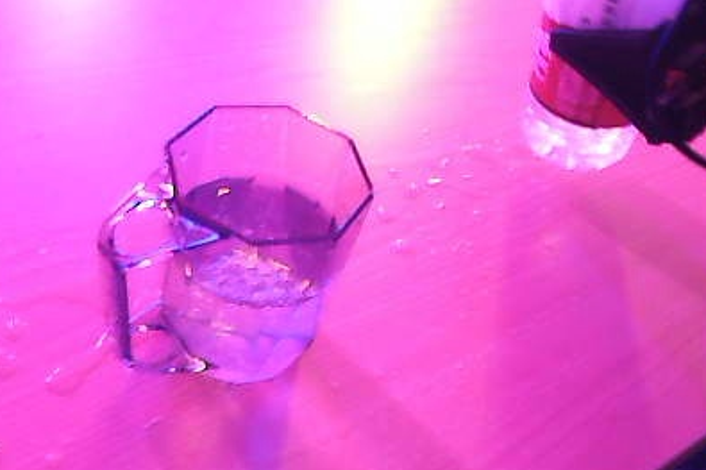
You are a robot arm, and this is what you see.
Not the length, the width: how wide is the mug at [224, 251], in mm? 87
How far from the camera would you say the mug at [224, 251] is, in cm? 29.4
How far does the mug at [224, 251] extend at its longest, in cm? 12.5
